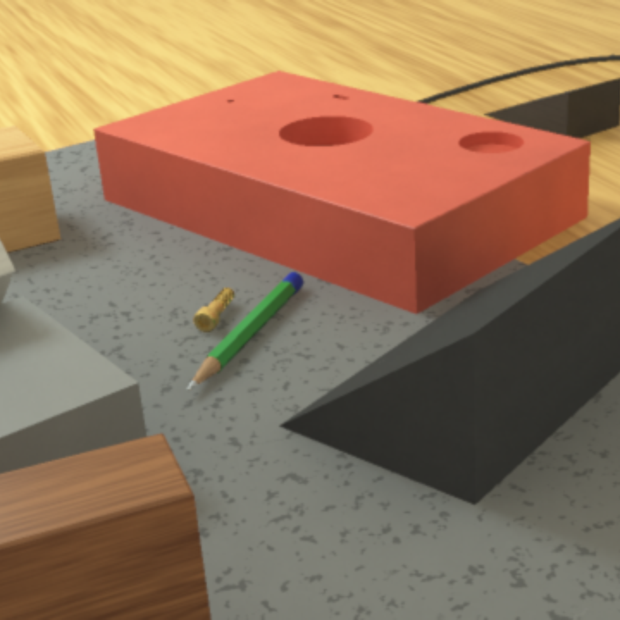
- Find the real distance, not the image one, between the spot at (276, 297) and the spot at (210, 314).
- around 29 mm
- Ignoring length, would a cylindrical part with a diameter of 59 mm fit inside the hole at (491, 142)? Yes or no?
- no
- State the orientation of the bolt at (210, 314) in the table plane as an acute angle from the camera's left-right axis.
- around 72 deg
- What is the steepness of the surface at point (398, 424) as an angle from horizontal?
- around 90 deg
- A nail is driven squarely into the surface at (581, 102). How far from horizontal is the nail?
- around 0 deg
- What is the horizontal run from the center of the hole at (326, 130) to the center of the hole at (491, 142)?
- around 81 mm
